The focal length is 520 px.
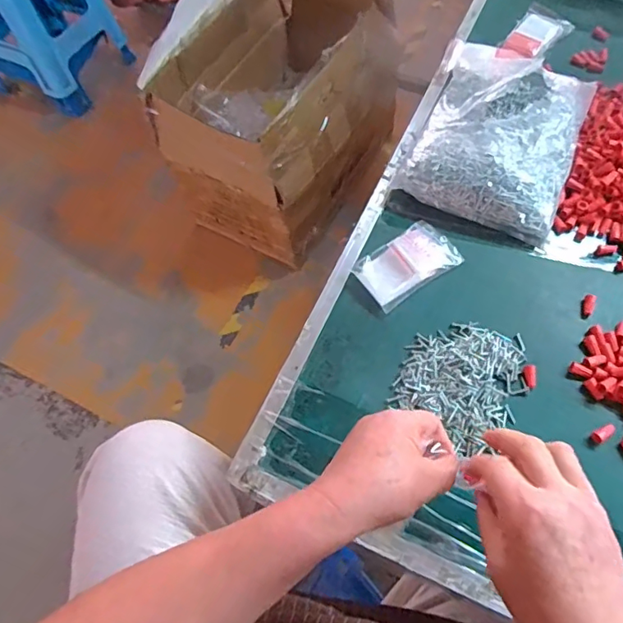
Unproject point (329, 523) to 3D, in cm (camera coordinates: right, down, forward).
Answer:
(1.3, 13.4, 33.7)

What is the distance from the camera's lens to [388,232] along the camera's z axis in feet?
2.12

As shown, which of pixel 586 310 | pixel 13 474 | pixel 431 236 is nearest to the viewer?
pixel 586 310

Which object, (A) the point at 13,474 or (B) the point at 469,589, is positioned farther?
(A) the point at 13,474

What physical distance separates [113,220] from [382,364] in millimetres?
1265

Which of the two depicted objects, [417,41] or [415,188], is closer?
[415,188]

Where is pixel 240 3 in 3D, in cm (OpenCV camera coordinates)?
(-18.9, -83.3, 137.1)

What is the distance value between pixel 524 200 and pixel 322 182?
0.83 meters

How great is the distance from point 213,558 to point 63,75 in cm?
195.1

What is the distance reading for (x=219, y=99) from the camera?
4.578 feet

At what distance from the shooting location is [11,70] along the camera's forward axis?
1867mm

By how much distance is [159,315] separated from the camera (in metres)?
1.45

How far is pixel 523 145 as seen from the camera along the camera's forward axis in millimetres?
600

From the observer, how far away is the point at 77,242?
157.3 centimetres

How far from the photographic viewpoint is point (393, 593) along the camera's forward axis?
0.62 m

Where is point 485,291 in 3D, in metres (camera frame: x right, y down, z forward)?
(0.200, -0.023, 0.576)

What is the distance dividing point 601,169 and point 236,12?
1143 mm

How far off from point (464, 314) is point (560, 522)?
0.940ft

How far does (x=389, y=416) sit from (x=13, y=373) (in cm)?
138.1

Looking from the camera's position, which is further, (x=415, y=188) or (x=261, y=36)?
(x=261, y=36)

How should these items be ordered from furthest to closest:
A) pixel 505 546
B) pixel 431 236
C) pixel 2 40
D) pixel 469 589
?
1. pixel 2 40
2. pixel 431 236
3. pixel 469 589
4. pixel 505 546

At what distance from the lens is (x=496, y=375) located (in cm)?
52.4

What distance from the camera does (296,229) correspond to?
4.333 feet
